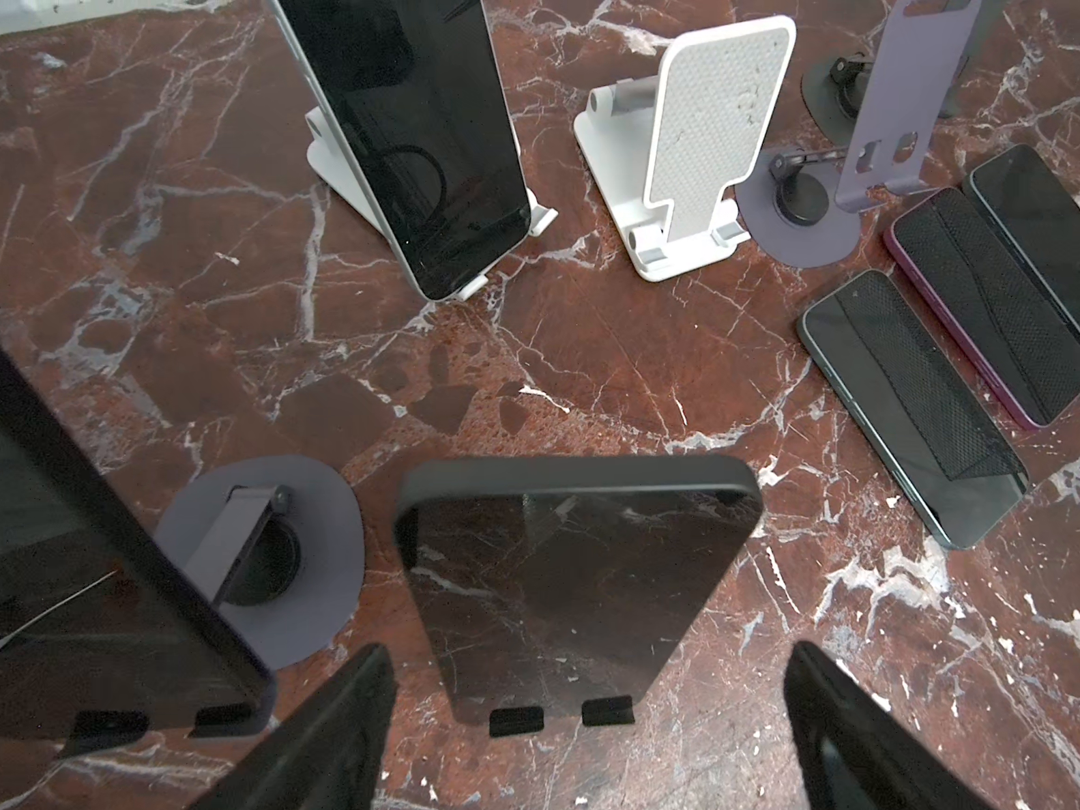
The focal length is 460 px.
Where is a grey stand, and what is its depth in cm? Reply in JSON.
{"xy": [258, 530], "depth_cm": 18.2}
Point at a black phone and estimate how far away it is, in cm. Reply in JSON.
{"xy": [399, 66], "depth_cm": 16.0}
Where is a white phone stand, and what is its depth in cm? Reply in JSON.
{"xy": [668, 132], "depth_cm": 20.1}
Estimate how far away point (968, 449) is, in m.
0.258
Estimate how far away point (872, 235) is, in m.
0.299
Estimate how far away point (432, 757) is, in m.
0.188
